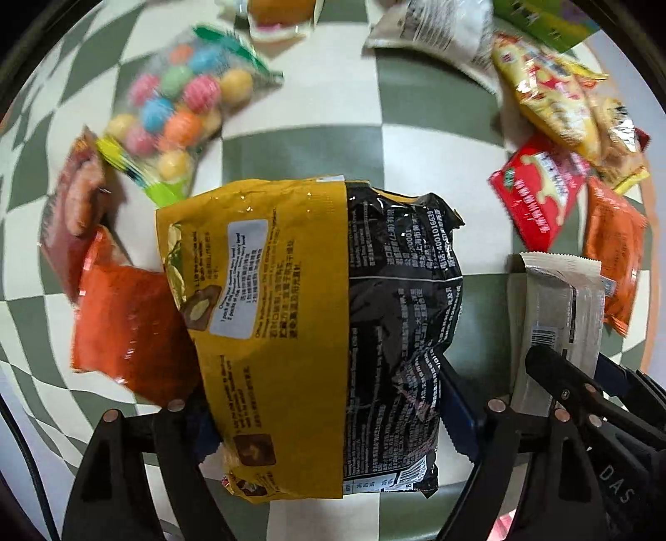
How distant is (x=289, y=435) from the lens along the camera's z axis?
7.0cm

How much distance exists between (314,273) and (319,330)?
1.6 cm

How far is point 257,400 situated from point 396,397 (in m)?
0.044

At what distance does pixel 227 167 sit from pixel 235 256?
2.67 inches

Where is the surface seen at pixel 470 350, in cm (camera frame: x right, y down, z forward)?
(7.5, 3.7, 12.3)

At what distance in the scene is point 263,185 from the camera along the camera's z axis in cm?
7.9

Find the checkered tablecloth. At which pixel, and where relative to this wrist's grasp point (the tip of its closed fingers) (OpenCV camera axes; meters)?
(345, 99), offset (0.006, -0.132, -0.019)

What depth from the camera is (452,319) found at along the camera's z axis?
0.082 metres

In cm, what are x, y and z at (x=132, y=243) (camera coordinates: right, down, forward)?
(-11.8, -2.2, 11.4)

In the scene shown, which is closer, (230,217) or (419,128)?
(230,217)

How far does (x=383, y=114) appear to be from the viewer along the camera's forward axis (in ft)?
0.368

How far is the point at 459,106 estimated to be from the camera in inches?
4.38

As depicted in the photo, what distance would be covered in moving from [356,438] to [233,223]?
0.267 feet

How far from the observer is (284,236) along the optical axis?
75 mm

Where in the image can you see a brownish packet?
[72, 204]

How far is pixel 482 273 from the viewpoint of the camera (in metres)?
0.119

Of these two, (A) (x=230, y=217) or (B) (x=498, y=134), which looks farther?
(B) (x=498, y=134)

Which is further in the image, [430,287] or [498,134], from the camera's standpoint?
[498,134]

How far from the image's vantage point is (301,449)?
0.231 feet

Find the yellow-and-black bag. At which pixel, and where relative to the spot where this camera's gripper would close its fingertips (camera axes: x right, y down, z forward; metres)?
[316, 328], offset (-0.005, -0.022, -0.060)
